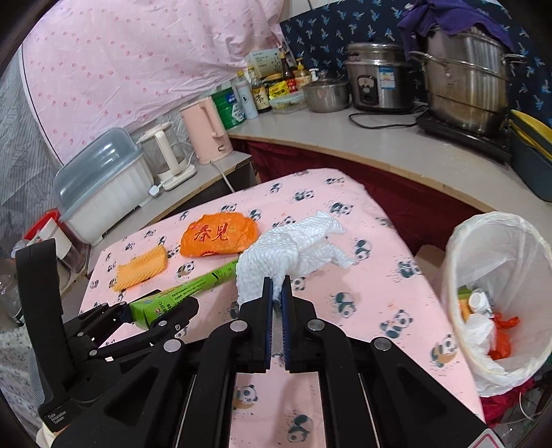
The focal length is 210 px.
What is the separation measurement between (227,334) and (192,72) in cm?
105.9

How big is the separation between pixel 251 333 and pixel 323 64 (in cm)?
125.3

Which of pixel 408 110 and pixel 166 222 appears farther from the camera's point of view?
pixel 408 110

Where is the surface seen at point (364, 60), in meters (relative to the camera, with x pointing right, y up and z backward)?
(0.280, 0.548, -0.477)

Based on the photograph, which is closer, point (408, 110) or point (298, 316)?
point (298, 316)

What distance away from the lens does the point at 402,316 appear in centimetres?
19.1

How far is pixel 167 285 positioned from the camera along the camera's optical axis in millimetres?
321

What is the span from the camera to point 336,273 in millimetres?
259

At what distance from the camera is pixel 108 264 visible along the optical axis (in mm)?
425

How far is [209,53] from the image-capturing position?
27.51 inches

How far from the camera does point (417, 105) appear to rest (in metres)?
0.61

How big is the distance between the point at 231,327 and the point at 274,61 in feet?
4.20

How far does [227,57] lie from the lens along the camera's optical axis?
77.2 centimetres

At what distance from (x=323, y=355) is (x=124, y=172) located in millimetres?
750

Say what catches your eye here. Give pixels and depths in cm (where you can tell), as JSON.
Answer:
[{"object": "white liner", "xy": [462, 241]}, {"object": "counter", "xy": [396, 145], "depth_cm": 40.7}, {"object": "covered dish box", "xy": [100, 186], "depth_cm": 50.5}, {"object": "crumpled white paper towel", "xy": [293, 251], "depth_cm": 13.0}]

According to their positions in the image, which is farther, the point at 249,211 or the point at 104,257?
the point at 104,257

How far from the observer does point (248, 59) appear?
0.85 metres

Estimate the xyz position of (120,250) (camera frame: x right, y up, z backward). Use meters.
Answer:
(-0.415, -0.048, -0.454)
